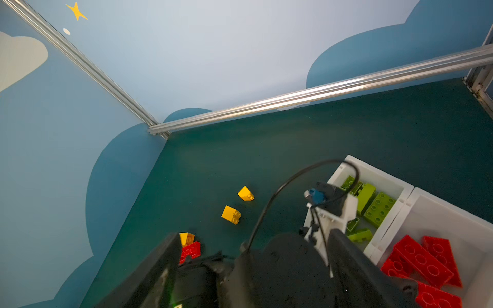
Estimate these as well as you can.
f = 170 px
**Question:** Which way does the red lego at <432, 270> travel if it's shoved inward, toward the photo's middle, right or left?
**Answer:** Left

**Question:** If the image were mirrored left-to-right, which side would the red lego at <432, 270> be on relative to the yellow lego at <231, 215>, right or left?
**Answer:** Left

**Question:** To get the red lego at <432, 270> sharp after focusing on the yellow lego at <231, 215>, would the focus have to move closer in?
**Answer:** Yes

